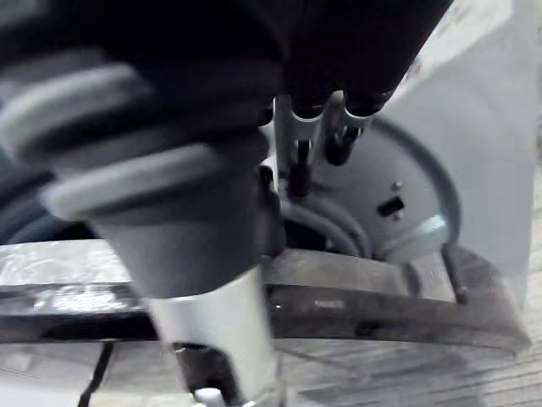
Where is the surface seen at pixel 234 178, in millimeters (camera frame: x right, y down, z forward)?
(-7, -8, 60)

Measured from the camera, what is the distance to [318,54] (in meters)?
0.071

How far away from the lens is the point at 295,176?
0.471 ft

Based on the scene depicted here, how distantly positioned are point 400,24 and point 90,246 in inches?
5.41

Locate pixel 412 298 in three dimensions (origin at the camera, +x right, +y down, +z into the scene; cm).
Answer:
(7.3, 4.2, 12.7)

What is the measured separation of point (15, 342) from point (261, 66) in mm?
139

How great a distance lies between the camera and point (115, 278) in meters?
0.107

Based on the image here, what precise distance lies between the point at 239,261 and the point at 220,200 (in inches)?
0.83

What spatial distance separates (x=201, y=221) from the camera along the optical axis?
62mm

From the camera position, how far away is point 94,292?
105 mm

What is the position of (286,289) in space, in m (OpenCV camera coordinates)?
(0.010, 0.034, 0.114)

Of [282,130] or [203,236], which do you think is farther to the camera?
[282,130]

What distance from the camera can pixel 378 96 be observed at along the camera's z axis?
9.8 cm

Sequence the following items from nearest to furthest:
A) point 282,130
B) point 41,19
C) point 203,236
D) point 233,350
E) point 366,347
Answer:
point 41,19 < point 203,236 < point 233,350 < point 282,130 < point 366,347

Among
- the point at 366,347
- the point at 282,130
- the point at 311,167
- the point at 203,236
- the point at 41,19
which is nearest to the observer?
the point at 41,19

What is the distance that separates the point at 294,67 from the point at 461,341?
0.508 feet

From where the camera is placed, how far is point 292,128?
0.110 meters

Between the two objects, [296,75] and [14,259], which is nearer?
[296,75]

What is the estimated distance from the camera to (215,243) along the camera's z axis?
0.066m

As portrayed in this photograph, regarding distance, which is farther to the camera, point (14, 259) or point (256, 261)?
point (14, 259)

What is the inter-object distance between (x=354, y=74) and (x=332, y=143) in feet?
0.204

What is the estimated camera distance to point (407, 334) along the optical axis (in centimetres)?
12.3

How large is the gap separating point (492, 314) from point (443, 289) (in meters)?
0.034
